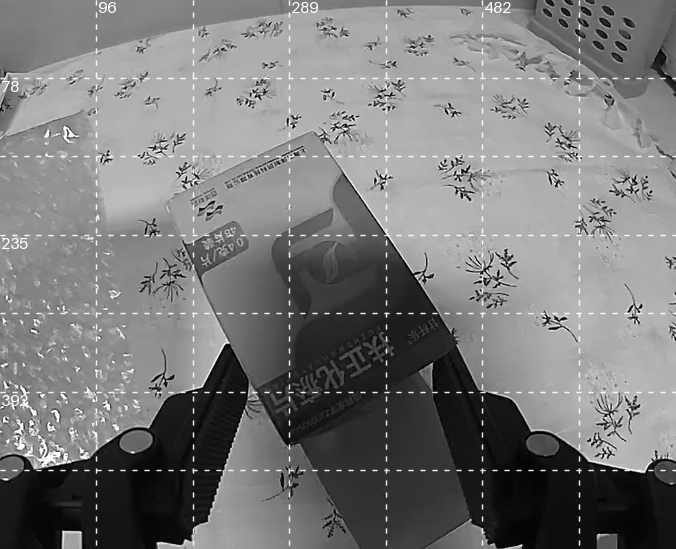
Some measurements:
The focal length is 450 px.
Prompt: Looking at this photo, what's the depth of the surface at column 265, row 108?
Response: 38.5 centimetres

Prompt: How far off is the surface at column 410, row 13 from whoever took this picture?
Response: 46.5 centimetres

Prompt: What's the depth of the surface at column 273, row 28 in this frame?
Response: 45.7 centimetres

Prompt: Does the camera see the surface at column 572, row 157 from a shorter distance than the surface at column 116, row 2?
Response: yep

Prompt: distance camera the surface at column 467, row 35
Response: 42.6 centimetres

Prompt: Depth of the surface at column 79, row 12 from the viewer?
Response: 42.7 centimetres

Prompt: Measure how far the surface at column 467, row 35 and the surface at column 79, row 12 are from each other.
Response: 47.7 centimetres

